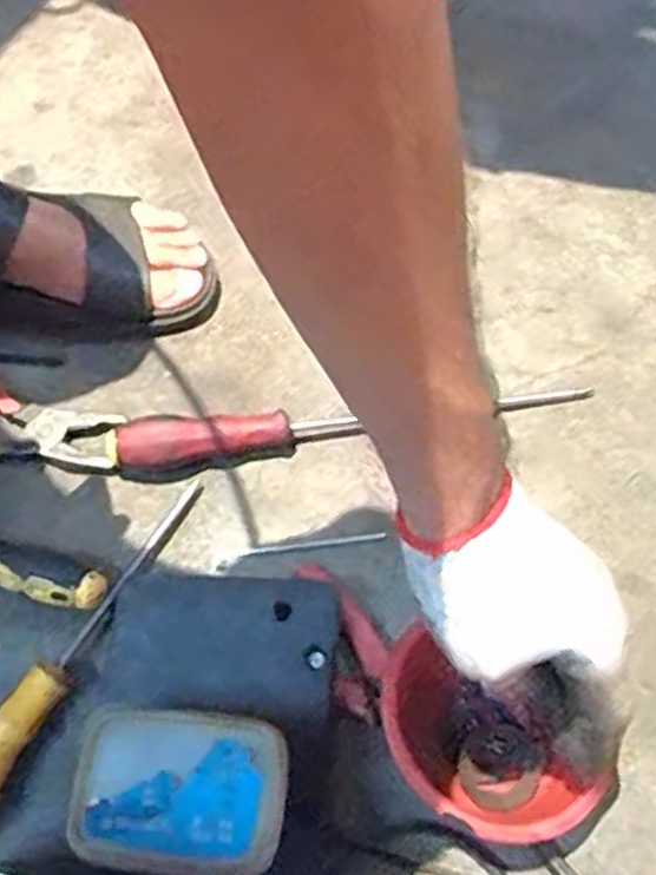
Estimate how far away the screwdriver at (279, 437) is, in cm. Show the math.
Edge pixels: (116, 428), (582, 400)
Actual size across the view: about 29.7 cm
Apparent size = sqrt((582 - 116)^2 + (428 - 400)^2) = 467 px
Focal length: about 880 px
Depth = focal length * actual size / apparent size = 880 * 29.7 / 467 = 56.0 cm
